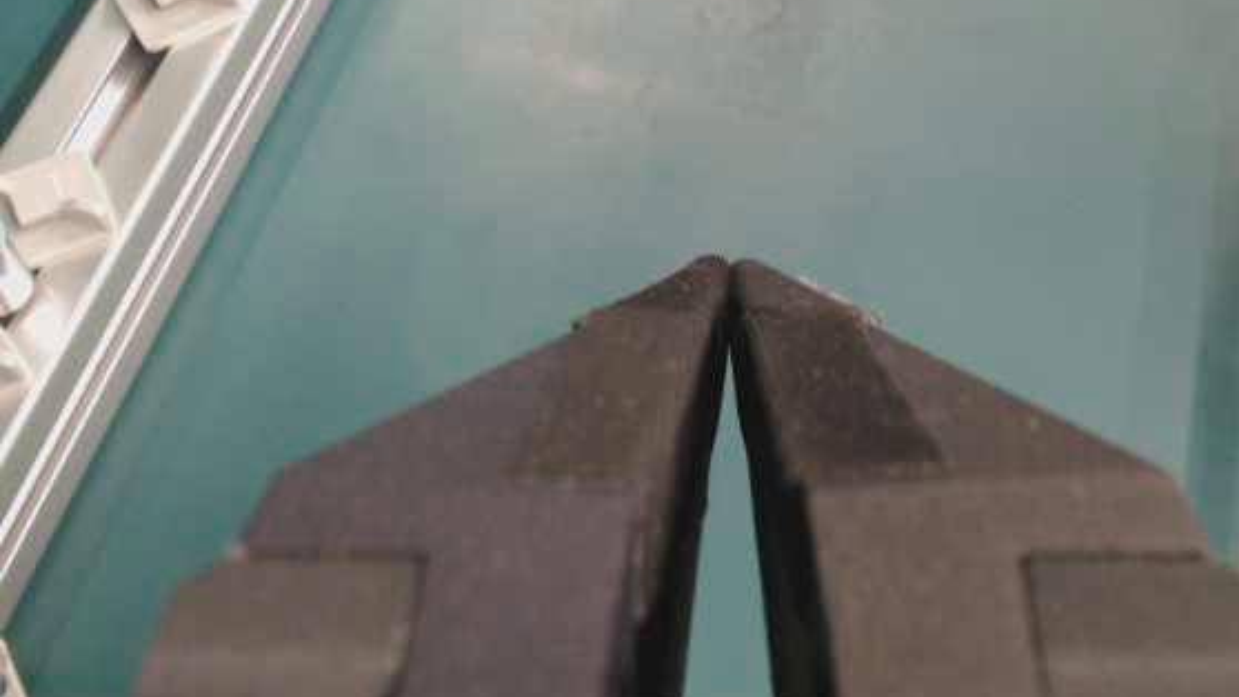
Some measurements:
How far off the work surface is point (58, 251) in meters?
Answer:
0.028
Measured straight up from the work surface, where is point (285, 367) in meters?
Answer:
0.000
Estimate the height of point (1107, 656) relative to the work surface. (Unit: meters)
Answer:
0.183
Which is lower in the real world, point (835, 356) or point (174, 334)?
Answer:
point (174, 334)
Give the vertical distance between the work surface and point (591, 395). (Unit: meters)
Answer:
0.162
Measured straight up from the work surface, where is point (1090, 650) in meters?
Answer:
0.183
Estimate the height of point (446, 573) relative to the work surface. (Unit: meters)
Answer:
0.178
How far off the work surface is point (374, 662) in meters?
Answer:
0.181
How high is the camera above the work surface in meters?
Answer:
0.241
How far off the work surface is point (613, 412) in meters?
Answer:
0.164
